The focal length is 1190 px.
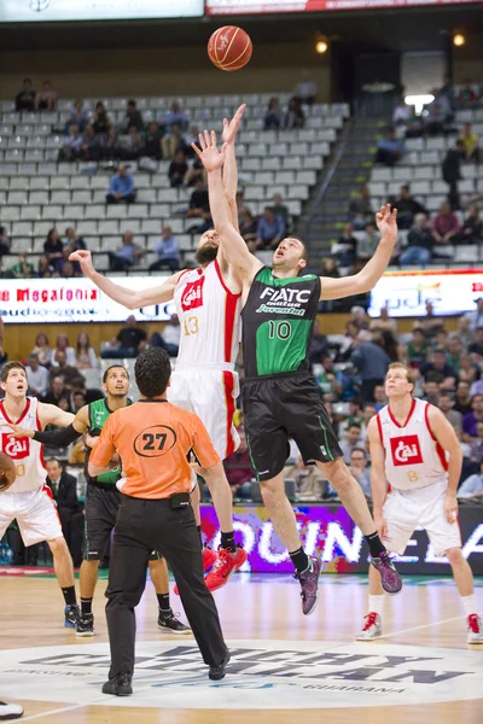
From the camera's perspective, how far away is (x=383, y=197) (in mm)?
21297

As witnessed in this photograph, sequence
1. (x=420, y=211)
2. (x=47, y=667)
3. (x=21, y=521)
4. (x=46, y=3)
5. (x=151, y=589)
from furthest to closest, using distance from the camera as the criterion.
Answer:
(x=46, y=3) → (x=420, y=211) → (x=151, y=589) → (x=21, y=521) → (x=47, y=667)

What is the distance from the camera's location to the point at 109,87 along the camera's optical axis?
89.3 ft

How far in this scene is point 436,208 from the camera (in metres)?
20.5

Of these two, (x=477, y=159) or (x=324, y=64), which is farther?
(x=324, y=64)

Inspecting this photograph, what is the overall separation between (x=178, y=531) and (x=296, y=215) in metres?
16.0

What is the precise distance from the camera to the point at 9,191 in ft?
77.2

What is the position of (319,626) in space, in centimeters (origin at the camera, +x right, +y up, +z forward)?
(59, -200, 896)

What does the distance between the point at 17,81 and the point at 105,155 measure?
199 inches

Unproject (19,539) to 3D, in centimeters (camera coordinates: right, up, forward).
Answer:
(-272, -219, 1460)

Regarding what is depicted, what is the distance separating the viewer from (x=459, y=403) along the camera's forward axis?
15.1 meters

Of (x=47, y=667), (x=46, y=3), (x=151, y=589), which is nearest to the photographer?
(x=47, y=667)

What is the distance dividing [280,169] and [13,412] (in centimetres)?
1414

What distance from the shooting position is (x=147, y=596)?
1139 cm

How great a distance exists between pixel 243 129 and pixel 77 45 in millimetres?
5185

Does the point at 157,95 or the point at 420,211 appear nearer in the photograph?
the point at 420,211

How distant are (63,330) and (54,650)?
1272cm

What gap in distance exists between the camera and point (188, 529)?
622 centimetres

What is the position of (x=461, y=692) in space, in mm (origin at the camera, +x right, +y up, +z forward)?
(1147, -1720, 6195)

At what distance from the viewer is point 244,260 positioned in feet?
25.0

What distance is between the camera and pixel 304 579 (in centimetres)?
762

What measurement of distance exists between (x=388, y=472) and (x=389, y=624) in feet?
4.06

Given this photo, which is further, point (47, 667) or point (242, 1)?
point (242, 1)
